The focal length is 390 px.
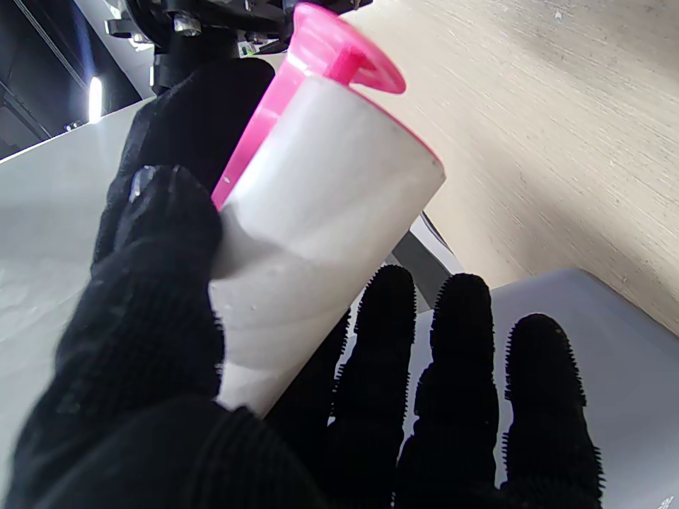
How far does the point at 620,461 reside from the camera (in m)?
0.20

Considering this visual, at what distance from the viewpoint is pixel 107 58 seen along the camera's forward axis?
4980 millimetres

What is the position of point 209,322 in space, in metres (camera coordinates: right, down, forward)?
(-0.024, 0.013, 0.071)

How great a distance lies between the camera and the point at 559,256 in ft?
1.03

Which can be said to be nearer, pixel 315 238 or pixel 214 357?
pixel 214 357

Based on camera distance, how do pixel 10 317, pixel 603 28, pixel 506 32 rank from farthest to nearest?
pixel 10 317 > pixel 506 32 > pixel 603 28

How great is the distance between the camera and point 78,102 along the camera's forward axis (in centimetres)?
475.0

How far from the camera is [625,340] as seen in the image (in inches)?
9.31

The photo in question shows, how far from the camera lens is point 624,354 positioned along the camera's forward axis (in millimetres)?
230

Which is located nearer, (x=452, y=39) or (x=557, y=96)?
(x=557, y=96)

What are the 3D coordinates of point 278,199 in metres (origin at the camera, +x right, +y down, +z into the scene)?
(-0.015, -0.014, 0.097)

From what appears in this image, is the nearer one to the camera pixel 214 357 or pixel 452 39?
pixel 214 357

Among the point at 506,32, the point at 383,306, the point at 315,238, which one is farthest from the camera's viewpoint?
the point at 506,32

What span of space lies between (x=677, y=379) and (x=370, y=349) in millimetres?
196

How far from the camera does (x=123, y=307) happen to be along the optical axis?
0.207 ft

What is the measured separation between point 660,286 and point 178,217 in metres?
0.27

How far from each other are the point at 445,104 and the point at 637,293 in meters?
0.25

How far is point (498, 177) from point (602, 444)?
0.764 ft

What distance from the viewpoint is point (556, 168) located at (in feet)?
0.91

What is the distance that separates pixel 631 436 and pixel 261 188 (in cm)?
23.2

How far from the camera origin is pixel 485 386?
123 mm

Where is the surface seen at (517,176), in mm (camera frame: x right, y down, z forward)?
(150, -66, 328)

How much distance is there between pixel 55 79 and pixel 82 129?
4.79 meters
